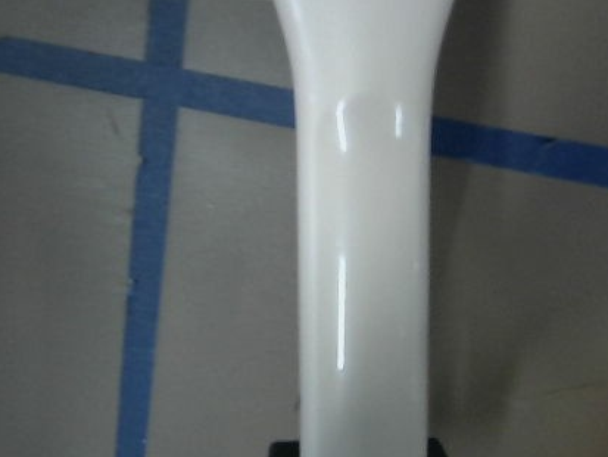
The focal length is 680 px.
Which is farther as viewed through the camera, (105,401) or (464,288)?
(105,401)

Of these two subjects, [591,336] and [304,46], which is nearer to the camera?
[304,46]

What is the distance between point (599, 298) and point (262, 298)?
91 mm

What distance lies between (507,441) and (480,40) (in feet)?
0.376

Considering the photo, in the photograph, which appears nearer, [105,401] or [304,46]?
[304,46]

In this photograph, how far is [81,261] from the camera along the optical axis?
0.195 m

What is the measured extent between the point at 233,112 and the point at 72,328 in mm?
82

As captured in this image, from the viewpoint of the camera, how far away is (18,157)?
0.610ft

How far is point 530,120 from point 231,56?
7.6 centimetres

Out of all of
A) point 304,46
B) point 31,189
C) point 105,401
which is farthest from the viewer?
point 105,401

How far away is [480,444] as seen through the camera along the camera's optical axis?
201mm

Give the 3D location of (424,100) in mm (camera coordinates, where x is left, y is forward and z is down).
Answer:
(-21, 118, -22)

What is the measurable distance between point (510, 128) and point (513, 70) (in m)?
0.014

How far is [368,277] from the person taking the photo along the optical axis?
4.55 inches

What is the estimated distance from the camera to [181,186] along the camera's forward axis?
184 millimetres

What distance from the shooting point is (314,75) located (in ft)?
0.381

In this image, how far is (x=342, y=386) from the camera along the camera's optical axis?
0.385ft

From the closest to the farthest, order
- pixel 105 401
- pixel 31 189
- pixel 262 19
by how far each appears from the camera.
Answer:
pixel 262 19
pixel 31 189
pixel 105 401

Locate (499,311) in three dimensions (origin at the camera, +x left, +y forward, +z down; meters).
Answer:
(-0.053, 0.186, 0.023)

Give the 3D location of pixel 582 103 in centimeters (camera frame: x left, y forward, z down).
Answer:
(-6.7, 16.6, -3.0)

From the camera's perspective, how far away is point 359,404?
117mm

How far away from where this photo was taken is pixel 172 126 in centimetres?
17.8
